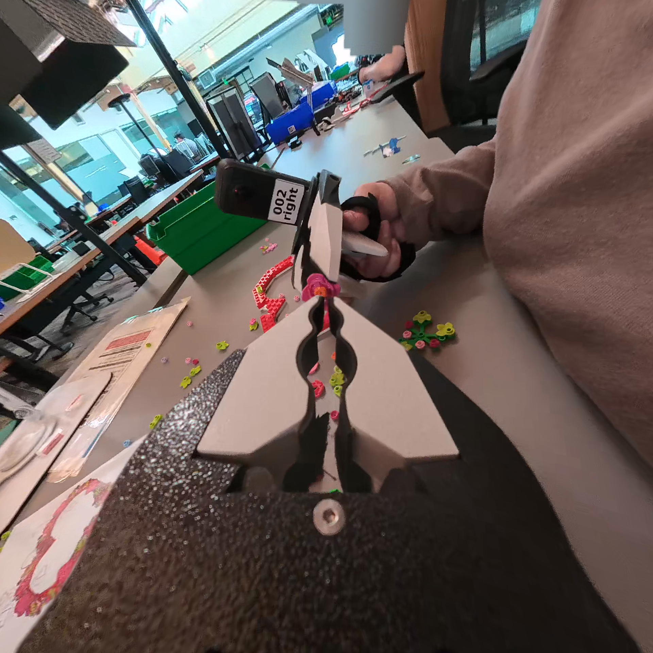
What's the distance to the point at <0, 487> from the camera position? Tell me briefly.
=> Depth: 338 mm.
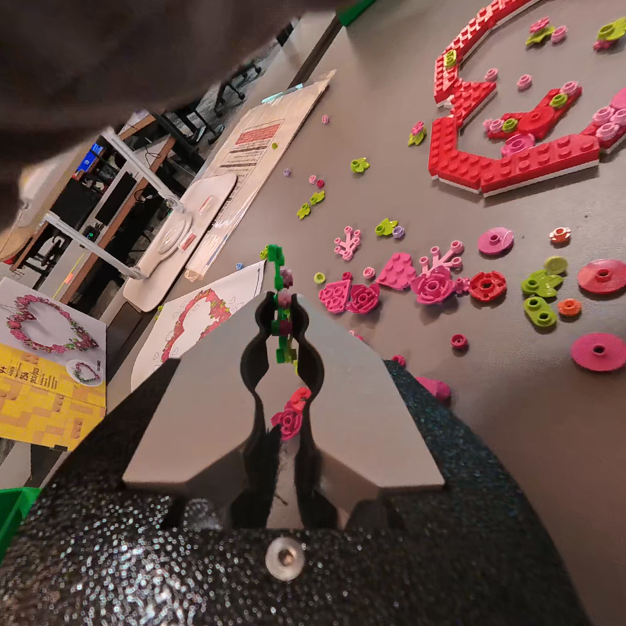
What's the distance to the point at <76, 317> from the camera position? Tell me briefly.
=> Depth: 443 mm.
